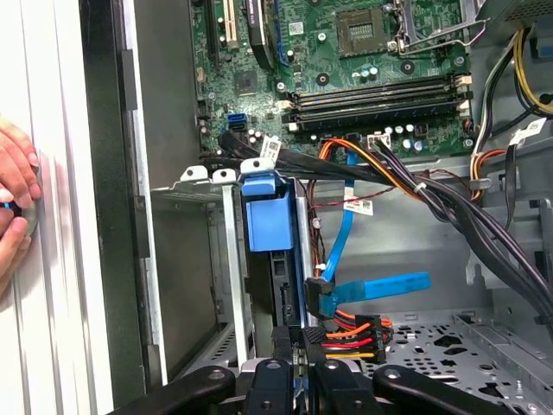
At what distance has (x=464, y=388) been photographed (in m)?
0.20

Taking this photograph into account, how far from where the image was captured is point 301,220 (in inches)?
7.29

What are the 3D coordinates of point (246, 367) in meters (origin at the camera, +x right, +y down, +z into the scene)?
(-0.009, 0.054, 0.117)

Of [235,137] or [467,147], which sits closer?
[235,137]

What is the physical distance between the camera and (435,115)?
0.30m

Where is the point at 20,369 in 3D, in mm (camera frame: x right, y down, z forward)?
(-281, 175, 376)

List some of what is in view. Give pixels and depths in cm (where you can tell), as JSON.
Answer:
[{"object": "blue flat wire", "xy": [342, 235]}, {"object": "black plug", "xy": [319, 295], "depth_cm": 13.5}]

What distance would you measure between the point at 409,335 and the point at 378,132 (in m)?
0.17

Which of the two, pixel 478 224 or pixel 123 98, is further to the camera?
pixel 478 224

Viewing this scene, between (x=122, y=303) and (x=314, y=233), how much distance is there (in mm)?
139

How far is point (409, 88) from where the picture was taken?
295 mm

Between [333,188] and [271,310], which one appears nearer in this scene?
[271,310]

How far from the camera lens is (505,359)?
21.4 cm

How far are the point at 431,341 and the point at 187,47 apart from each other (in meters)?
0.33

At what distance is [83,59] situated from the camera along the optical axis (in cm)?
17.3

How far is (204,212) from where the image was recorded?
0.33m

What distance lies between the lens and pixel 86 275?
0.36 metres

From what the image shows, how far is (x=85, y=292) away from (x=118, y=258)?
0.789 ft
